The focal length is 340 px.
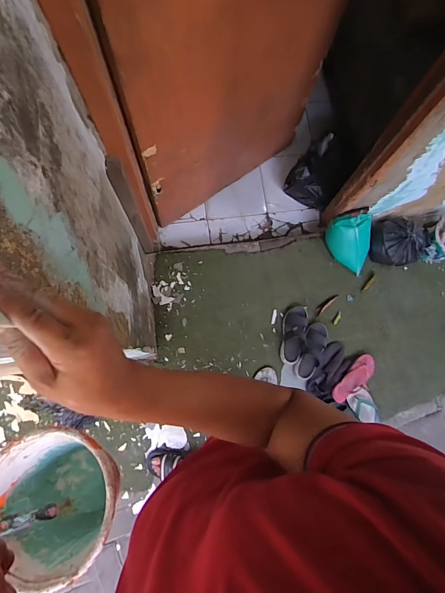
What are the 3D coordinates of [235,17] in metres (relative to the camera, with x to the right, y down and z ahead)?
(0.033, -0.685, 0.829)

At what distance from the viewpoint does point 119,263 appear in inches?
35.43

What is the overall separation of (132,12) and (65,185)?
38.3cm

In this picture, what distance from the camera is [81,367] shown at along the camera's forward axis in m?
0.264

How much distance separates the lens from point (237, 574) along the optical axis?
25.2 centimetres

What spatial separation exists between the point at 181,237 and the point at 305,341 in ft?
2.465

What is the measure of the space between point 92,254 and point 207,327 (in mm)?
843

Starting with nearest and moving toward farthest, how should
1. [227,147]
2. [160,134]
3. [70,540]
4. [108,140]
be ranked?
[70,540] < [108,140] < [160,134] < [227,147]

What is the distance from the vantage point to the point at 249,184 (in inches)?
67.28

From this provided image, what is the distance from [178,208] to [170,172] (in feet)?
1.011

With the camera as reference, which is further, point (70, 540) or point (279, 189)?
point (279, 189)

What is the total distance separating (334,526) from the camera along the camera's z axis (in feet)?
0.802

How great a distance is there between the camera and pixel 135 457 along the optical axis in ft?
4.600

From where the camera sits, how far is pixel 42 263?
43.5 centimetres

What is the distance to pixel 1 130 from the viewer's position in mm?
374

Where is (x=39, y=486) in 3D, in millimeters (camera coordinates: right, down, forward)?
(-381, 396, 702)

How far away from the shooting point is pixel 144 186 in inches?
46.82

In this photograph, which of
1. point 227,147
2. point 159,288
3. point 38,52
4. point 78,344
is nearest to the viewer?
point 78,344

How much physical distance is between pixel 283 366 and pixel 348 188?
2.545ft

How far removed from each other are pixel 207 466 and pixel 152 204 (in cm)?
110.1

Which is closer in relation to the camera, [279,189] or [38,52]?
[38,52]

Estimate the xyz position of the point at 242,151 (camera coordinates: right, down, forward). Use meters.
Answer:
(0.087, -0.618, 1.447)

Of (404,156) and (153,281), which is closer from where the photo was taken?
(404,156)
